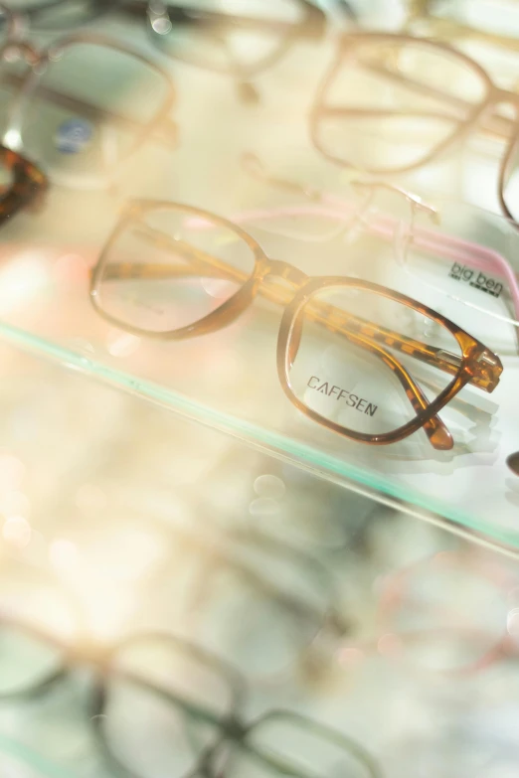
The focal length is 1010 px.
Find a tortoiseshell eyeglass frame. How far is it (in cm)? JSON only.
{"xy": [293, 316], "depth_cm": 32.6}
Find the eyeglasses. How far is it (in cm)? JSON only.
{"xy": [317, 335], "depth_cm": 32.8}
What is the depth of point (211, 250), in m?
0.35
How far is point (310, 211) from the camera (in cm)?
35.7
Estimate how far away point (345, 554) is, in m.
0.36
